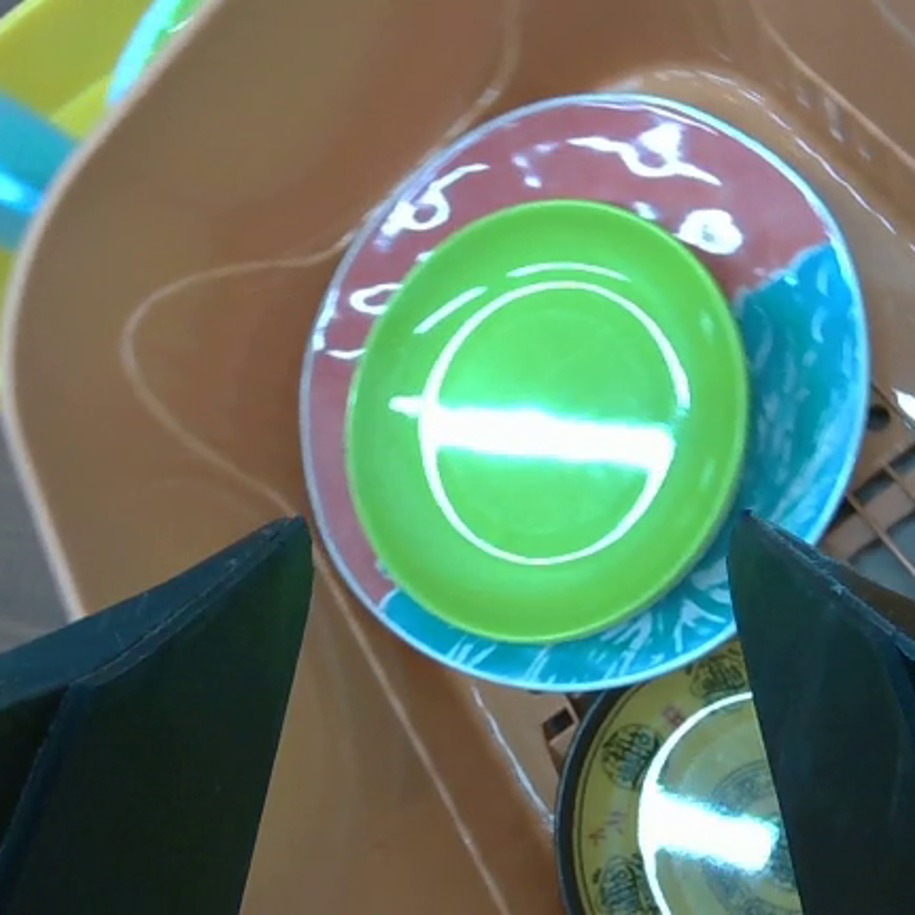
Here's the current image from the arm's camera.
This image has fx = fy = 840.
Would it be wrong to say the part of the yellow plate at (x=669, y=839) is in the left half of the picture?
yes
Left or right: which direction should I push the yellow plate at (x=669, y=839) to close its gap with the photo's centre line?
left
